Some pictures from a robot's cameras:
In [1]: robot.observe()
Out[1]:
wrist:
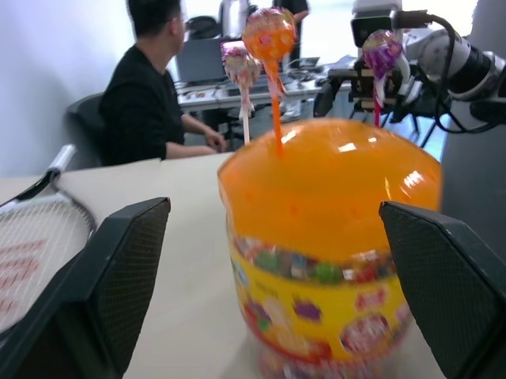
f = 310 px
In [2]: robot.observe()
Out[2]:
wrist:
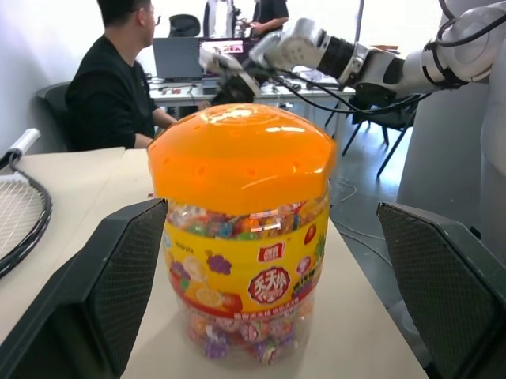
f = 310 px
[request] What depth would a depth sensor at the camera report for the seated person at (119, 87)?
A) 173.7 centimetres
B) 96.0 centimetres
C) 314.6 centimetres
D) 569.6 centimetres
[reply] B
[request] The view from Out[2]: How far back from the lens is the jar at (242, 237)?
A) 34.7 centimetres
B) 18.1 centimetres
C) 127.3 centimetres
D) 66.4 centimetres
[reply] B
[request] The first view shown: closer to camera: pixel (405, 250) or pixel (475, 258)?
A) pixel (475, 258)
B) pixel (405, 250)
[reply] A
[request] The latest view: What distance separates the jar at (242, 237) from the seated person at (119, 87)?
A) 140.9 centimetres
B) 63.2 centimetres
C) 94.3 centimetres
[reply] C
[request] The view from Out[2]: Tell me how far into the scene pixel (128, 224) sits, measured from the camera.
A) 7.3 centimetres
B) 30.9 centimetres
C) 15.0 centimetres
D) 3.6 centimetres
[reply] A
